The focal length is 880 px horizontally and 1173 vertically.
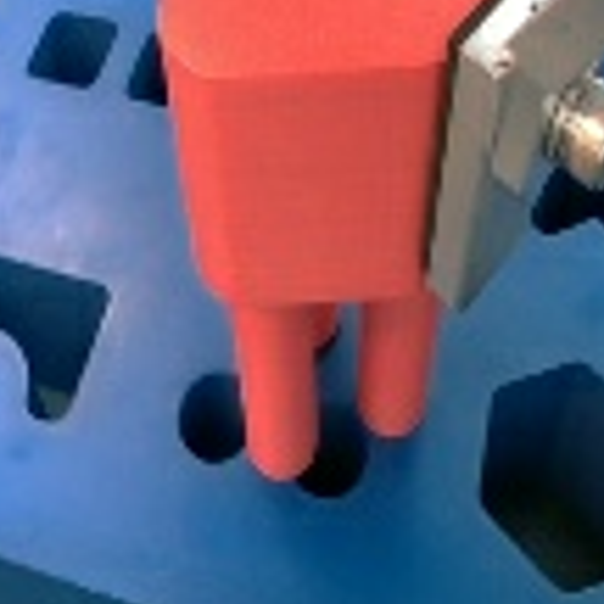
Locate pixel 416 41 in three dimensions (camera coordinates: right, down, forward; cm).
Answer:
(1.5, -2.5, 11.2)

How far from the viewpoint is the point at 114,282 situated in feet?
0.736

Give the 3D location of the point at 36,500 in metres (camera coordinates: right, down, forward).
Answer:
(-0.061, 0.034, 0.197)

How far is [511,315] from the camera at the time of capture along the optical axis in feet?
0.705

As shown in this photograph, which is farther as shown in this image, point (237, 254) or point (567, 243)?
point (567, 243)

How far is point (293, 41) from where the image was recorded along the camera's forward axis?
113mm

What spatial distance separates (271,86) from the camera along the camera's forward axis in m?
0.112

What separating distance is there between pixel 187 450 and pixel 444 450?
5.9 cm

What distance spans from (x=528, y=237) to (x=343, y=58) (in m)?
0.126

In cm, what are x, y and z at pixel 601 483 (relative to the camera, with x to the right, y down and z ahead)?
(7.7, 3.5, 22.6)

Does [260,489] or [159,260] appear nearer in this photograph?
[260,489]

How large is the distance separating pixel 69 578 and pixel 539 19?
13.5cm

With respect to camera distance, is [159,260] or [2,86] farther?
[2,86]

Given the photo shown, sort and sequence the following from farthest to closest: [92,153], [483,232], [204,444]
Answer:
[92,153]
[204,444]
[483,232]

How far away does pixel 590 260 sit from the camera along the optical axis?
0.222m

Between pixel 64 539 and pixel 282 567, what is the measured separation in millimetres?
49

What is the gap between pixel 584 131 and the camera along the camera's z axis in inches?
4.27

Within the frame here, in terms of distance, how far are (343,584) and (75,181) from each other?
114 millimetres

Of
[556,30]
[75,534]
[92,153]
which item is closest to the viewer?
[556,30]

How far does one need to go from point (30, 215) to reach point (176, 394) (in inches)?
2.43

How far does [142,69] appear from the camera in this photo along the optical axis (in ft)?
0.874

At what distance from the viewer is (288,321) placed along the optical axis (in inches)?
6.18

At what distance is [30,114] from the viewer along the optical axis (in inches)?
9.96
